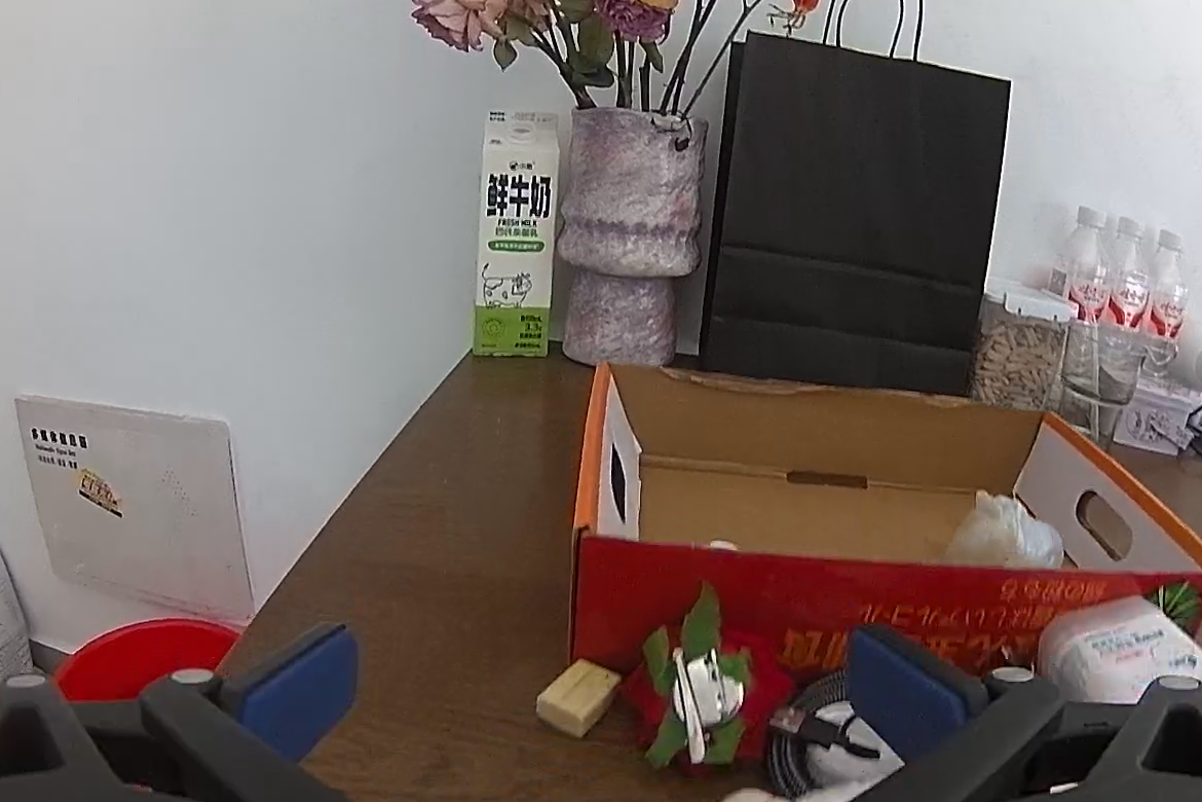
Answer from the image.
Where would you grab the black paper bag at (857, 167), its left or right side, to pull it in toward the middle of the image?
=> Left
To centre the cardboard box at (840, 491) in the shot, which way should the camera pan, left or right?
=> Right
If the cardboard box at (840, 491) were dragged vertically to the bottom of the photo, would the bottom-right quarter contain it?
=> Yes
